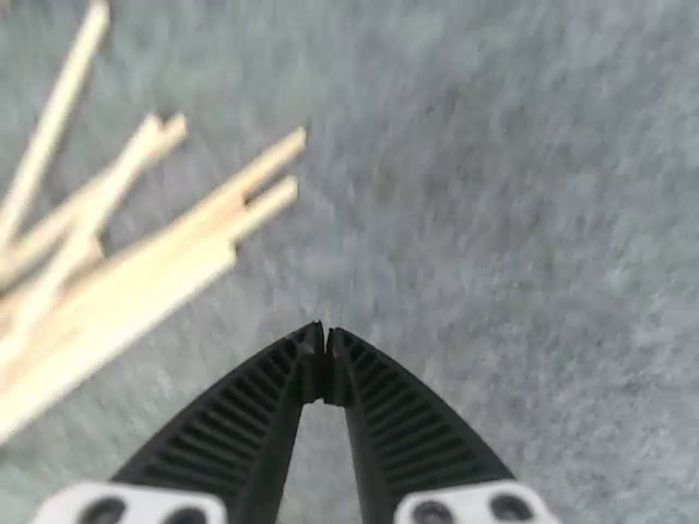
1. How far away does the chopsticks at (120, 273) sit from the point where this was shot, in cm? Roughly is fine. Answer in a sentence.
It's 18cm away.
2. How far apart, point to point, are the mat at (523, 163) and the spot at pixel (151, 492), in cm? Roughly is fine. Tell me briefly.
approx 15cm
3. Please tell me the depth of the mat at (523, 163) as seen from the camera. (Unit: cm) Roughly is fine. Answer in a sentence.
I'd say 17cm.
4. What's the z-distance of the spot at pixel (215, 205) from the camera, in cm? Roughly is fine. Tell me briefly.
Roughly 17cm from the viewpoint.
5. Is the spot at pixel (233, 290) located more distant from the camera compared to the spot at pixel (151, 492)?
Yes
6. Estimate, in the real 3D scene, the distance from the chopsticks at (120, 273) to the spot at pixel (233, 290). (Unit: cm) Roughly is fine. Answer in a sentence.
That's roughly 4cm.
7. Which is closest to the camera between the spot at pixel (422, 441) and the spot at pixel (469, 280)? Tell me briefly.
The spot at pixel (422, 441), it seems.
